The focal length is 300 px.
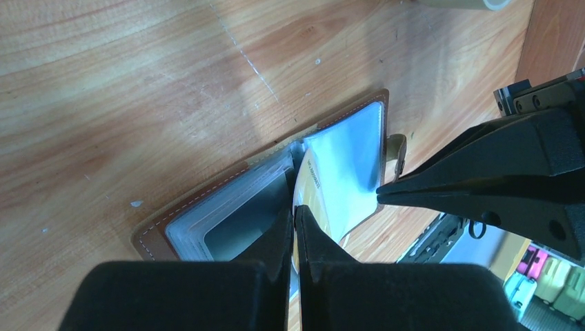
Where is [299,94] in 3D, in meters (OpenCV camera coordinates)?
(0.001, -0.037, 0.149)

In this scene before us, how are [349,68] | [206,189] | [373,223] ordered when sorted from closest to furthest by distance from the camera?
1. [206,189]
2. [349,68]
3. [373,223]

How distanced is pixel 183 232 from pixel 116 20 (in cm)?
7.8

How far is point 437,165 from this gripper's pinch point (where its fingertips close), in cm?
7.8

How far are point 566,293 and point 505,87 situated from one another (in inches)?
179.44

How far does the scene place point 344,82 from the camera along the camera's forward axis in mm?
166

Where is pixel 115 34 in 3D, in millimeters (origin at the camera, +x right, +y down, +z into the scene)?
(-57, -42, 92)

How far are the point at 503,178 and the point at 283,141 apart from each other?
10.5cm

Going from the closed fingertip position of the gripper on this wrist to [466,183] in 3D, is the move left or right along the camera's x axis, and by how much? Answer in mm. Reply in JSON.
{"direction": "right", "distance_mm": 87}

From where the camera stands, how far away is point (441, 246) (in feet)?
1.333

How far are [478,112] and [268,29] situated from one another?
28.2 cm

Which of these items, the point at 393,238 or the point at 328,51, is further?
the point at 393,238

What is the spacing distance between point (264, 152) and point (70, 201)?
8.0 cm

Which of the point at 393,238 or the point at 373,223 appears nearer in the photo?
the point at 373,223

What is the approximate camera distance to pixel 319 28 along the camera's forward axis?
141 mm

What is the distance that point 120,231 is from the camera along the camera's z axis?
11.7cm

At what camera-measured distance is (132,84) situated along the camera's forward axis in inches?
3.94

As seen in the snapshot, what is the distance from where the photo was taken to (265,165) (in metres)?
0.143

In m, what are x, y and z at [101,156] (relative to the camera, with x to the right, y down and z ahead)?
(-0.068, -0.004, 0.102)

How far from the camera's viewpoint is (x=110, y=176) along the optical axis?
0.107 meters

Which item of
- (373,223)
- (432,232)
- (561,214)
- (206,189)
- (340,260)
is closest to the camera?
(340,260)

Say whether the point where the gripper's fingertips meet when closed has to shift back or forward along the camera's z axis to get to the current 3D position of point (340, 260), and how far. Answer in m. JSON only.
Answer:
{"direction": "back", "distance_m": 0.070}

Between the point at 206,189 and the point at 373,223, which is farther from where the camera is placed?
the point at 373,223

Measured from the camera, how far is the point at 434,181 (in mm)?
164

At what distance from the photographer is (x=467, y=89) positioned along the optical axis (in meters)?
0.276

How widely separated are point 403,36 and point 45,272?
0.211m

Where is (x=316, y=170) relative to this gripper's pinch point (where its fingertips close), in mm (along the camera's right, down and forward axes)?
(12, -17, 19)
